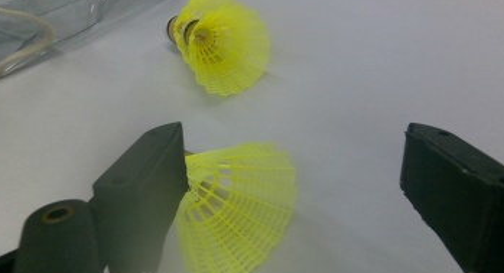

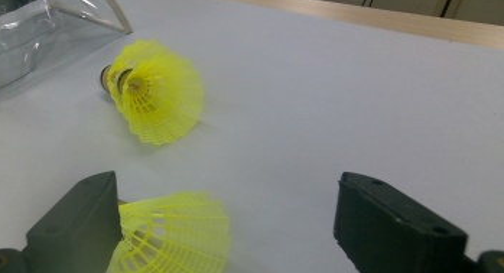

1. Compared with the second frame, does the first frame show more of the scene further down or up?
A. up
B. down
B.
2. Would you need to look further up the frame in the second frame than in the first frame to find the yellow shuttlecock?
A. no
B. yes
A.
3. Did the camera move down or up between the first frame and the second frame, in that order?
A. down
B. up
B.
